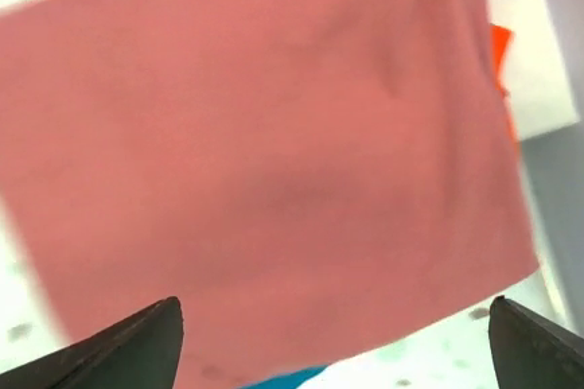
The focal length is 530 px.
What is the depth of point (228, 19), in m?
0.243
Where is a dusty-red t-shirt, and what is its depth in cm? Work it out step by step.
Position in the image: (261, 147)
Opposite edges: (17, 234), (494, 78)
Span in pixels = sqrt((494 - 17)**2 + (234 - 78)**2) = 502 px
Actual span ~ 25.2 cm
Distance from the camera = focal length * actual span / span in pixels = 530 * 25.2 / 502 = 26.6 cm
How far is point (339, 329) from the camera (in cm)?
28.4
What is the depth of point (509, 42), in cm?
31.8
